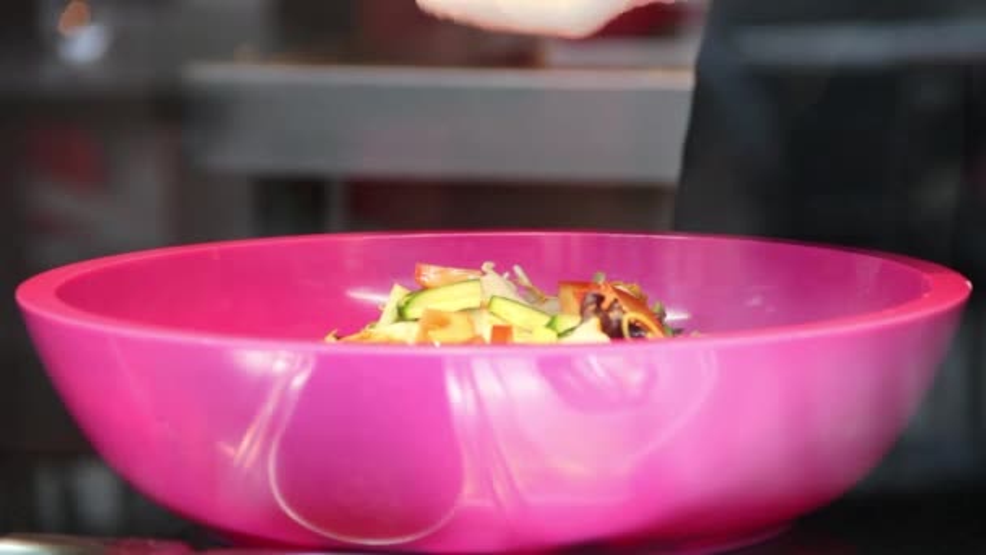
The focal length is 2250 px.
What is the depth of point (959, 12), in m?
1.069
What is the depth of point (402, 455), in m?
0.767
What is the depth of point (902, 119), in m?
1.081
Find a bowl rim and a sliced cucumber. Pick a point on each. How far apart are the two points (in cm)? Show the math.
Bowl rim: pixel (897, 314), depth ≈ 79.7 cm
Sliced cucumber: pixel (441, 299), depth ≈ 91.8 cm
Gap in the image plane ≈ 16.4 cm
Depth gap = 91.8 - 79.7 = 12.1 cm
Straight-line distance = √(gap in the image plane² + depth gap²) = √(16.4² + 12.1²) = 20.4 cm
